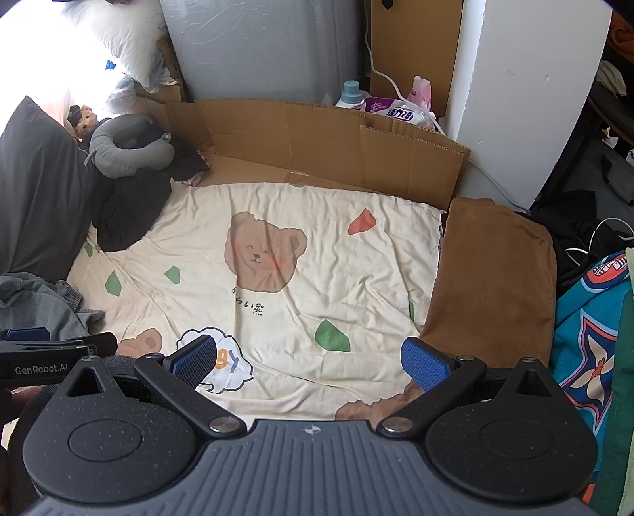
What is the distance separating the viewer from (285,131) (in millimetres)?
729

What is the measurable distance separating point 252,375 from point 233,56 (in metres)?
0.754

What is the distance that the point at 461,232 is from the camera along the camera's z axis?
1.703 feet

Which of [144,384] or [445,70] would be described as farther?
[445,70]

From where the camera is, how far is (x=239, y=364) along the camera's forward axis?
53.5cm

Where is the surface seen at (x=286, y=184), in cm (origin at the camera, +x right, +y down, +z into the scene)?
(-7.4, -22.0, 78.0)

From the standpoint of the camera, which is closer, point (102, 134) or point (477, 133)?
point (477, 133)

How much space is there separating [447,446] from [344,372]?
1.629ft

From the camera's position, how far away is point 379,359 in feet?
1.708

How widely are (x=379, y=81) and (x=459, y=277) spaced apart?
60.1 centimetres

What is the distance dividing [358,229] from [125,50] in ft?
2.748

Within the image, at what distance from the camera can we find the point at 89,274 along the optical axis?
682 millimetres

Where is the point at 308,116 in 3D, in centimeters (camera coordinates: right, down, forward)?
(-1.2, -36.3, 65.8)

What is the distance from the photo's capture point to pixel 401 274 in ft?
1.994

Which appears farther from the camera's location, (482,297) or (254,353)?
(254,353)

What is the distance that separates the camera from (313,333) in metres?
0.564

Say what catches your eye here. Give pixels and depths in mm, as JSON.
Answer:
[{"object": "pale grey panel", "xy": [257, 48], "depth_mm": 569}, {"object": "folded brown cloth", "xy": [495, 278], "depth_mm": 470}, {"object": "cream bedsheet", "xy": [317, 286], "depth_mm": 616}, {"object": "white wall column", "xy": [526, 91], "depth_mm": 373}, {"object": "detergent bottle", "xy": [350, 93], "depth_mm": 662}]

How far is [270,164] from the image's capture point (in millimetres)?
859
